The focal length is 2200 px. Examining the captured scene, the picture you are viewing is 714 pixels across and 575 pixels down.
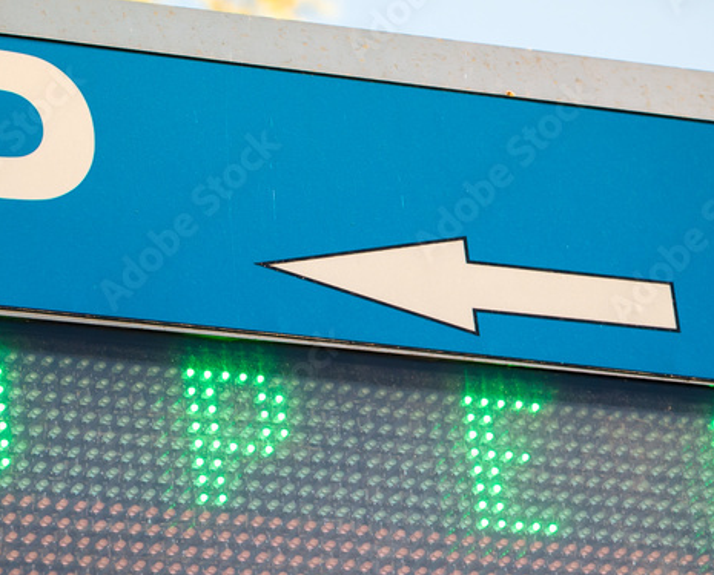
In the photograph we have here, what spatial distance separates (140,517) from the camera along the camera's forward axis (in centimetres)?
265

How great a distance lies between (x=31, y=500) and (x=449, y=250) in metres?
0.68

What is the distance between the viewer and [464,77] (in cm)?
311

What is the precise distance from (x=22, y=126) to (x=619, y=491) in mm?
913

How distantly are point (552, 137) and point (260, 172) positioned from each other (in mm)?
458

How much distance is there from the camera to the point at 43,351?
270 centimetres

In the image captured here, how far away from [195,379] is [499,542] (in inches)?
17.3

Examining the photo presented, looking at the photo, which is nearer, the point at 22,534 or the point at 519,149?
the point at 22,534

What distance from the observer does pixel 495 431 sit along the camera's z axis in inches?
114

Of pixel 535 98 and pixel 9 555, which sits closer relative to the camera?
pixel 9 555

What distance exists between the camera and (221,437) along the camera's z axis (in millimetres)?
2746

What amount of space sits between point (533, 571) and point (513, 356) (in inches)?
11.6

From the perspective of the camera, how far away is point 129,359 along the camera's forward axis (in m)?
2.74

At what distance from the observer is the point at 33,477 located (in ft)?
8.59

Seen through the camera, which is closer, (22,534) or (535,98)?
(22,534)

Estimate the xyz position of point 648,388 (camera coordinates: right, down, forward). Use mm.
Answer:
(395, 137, 2978)

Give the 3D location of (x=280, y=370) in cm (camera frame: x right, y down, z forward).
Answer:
(-10, 11, 281)

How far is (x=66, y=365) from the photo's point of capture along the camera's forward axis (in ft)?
8.88

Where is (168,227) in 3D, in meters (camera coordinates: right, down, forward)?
(-0.24, -0.08, 2.81)

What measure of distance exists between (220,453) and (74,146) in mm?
443

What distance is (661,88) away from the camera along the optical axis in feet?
10.6
